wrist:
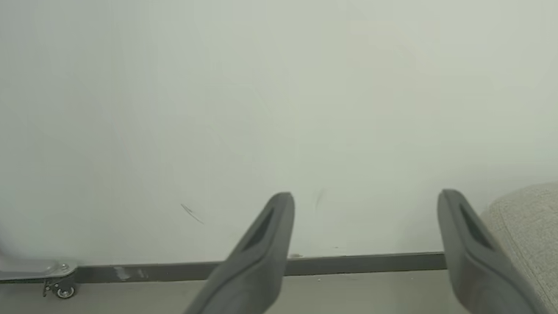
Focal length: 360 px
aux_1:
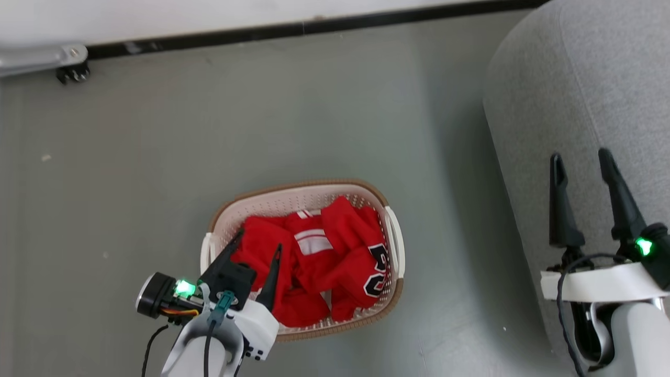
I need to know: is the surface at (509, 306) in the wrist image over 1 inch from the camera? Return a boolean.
True
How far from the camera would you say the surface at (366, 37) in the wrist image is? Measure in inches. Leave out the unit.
22.9
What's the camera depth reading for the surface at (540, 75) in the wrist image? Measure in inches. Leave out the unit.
21.0
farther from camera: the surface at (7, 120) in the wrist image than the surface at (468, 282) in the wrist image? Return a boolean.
True
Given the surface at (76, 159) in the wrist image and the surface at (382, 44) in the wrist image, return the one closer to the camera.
surface at (382, 44) in the wrist image
